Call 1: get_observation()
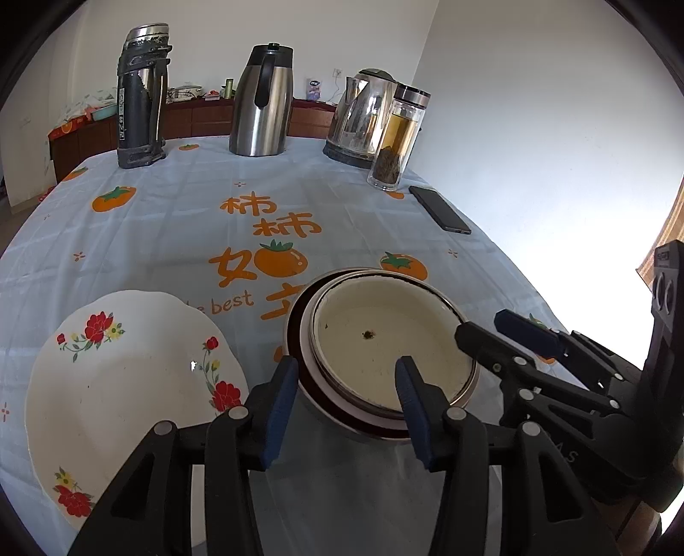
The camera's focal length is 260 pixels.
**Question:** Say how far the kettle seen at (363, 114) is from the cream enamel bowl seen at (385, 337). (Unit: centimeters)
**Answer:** It comes to 53.9cm.

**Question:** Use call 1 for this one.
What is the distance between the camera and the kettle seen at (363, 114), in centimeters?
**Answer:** That's 49.3cm.

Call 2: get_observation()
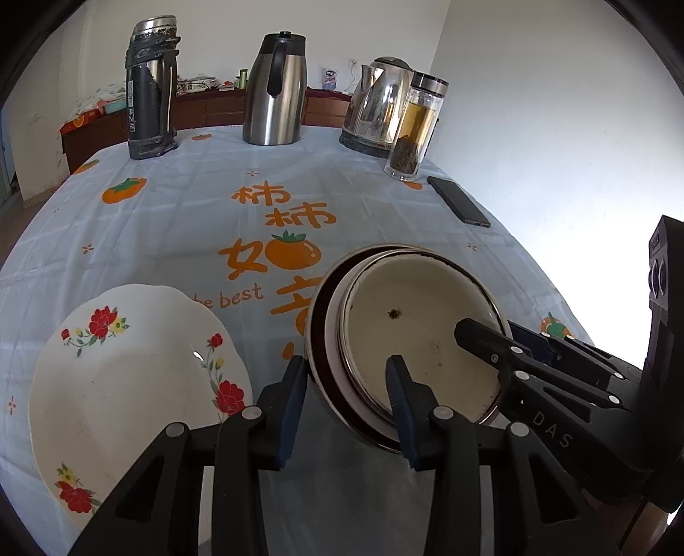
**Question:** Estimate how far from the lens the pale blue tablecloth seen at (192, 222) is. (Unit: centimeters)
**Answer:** It's roughly 26.5cm from the lens.

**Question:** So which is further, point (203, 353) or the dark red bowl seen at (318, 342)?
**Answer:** The more distant is point (203, 353).

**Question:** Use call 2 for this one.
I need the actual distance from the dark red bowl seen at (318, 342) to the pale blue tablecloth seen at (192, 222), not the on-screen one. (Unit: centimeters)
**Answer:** Roughly 24.7cm in a straight line.

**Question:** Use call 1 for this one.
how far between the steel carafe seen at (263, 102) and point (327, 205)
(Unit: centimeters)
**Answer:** Looks like 26.1cm.

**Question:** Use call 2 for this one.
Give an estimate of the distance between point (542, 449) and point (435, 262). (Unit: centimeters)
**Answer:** Roughly 12.7cm in a straight line.

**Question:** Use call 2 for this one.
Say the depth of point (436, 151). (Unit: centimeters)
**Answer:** Point (436, 151) sits about 210.4cm away.

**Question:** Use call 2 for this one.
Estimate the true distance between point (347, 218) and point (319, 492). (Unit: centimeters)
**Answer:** Just about 29.1cm.

